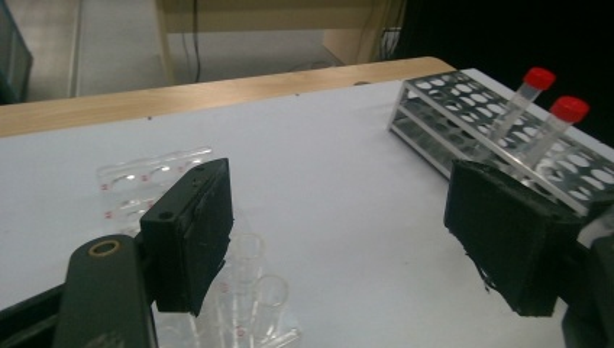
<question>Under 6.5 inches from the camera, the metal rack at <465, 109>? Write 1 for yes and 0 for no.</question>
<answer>0</answer>
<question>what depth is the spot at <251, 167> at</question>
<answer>That's 13.3 inches.</answer>
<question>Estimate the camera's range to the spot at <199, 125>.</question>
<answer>Close to 14.9 inches.</answer>
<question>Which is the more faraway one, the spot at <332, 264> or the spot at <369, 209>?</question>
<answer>The spot at <369, 209> is further.</answer>
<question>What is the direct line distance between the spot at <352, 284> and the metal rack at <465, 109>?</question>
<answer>It's about 9.0 inches.</answer>
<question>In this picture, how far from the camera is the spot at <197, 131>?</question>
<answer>Estimated at 14.6 inches.</answer>
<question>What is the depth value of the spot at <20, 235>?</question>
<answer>9.8 inches.</answer>
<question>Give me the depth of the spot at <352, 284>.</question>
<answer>About 10.0 inches from the camera.</answer>
